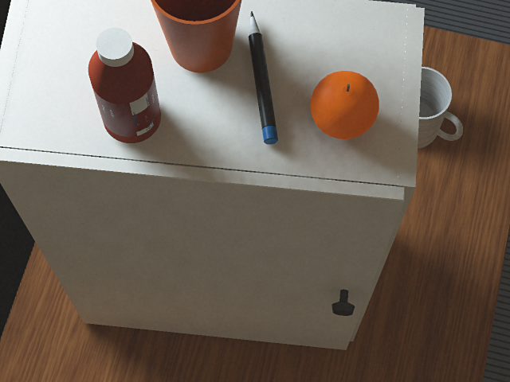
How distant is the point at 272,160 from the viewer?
38.13 inches

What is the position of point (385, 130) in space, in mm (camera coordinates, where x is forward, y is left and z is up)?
(981, -124, 58)

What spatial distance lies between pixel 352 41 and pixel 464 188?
0.67m

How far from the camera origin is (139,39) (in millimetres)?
1015

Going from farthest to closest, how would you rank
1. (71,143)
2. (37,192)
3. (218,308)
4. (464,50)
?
(464,50)
(218,308)
(37,192)
(71,143)

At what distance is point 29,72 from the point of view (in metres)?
1.00

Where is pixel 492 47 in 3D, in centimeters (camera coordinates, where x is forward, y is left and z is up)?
(172.1, -39.6, 24.0)

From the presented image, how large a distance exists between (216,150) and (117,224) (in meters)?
0.19

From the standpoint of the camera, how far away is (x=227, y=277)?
1242mm

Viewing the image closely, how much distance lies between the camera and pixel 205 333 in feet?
5.00

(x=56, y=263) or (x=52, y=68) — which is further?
(x=56, y=263)

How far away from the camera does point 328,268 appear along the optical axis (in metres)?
1.17

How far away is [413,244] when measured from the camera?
62.69 inches

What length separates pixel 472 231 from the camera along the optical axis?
160.0 centimetres

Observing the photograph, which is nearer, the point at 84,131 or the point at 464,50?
the point at 84,131

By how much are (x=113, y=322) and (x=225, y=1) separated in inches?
26.85

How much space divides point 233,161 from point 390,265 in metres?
0.67

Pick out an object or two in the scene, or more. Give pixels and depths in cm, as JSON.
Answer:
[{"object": "marker", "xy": [262, 83], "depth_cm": 98.3}]
